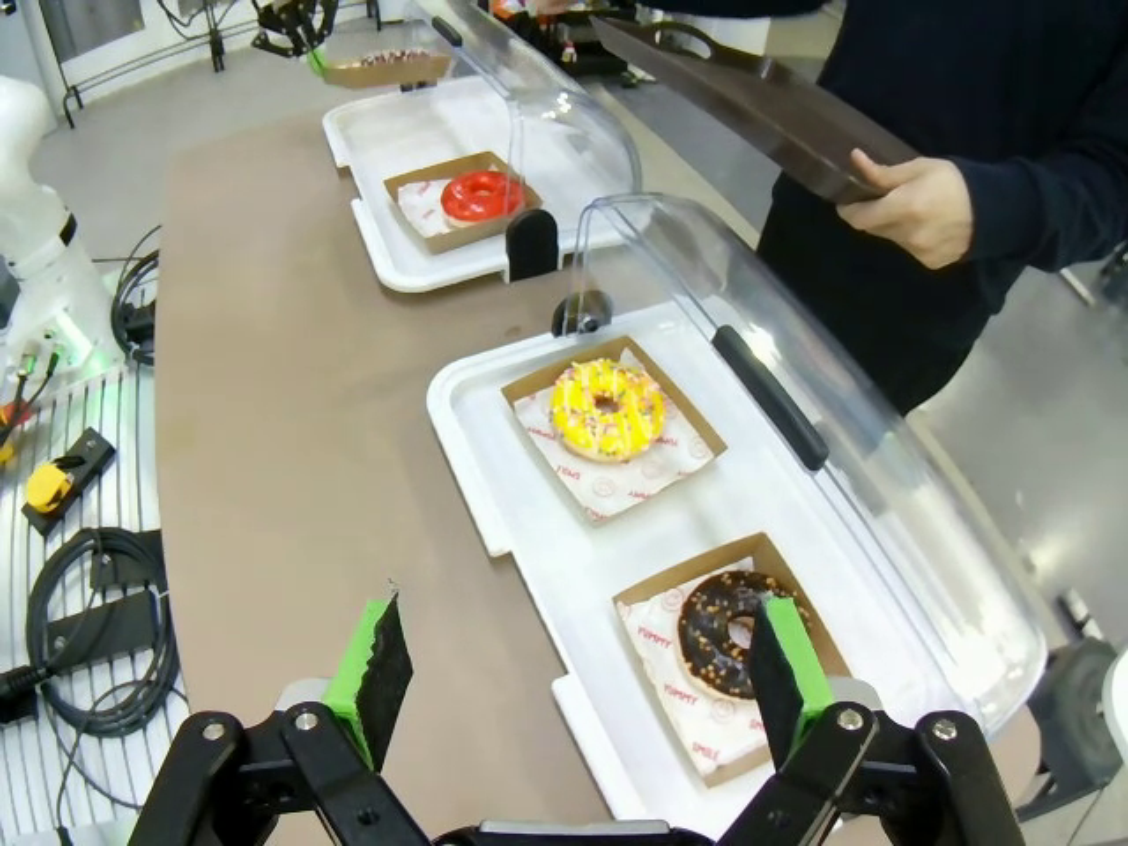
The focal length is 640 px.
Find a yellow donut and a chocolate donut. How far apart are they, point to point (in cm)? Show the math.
Yellow donut: pixel (608, 413), depth ≈ 50.7 cm
Chocolate donut: pixel (730, 594), depth ≈ 42.2 cm
Difference in the image plane ≈ 15.0 cm
Depth difference = 50.7 − 42.2 = 8.5 cm
Straight-line distance = √(difference in the image plane² + depth difference²) = √(15.0² + 8.5²) = 17.2 cm
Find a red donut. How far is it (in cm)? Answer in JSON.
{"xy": [480, 194], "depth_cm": 66.6}
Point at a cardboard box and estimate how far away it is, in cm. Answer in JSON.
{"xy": [758, 547], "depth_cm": 44.4}
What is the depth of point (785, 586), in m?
0.429
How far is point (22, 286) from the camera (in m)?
0.594
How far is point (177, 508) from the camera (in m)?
0.468
